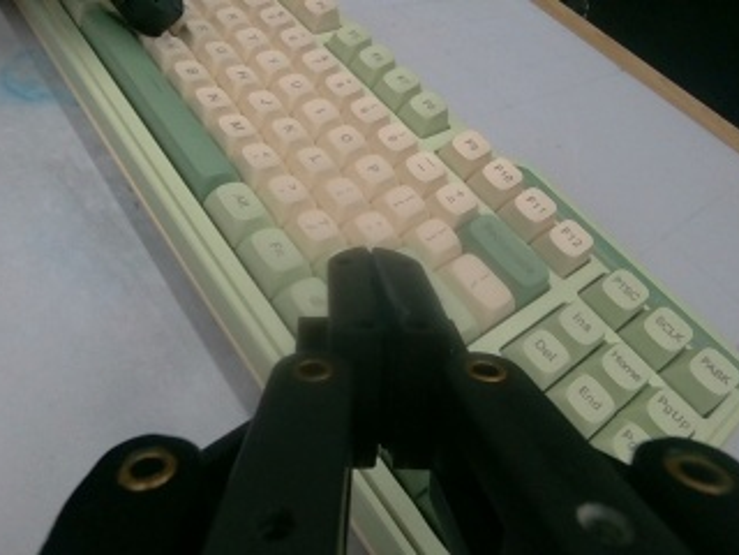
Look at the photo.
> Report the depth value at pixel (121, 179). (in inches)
Approximately 7.8 inches
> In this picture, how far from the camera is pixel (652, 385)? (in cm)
Approximately 17.3 centimetres
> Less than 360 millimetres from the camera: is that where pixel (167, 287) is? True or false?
True
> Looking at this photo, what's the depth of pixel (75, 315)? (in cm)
Approximately 15.9 centimetres
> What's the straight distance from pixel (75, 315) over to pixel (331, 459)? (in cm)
Approximately 13.9 centimetres
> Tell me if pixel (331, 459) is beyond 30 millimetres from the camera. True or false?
True
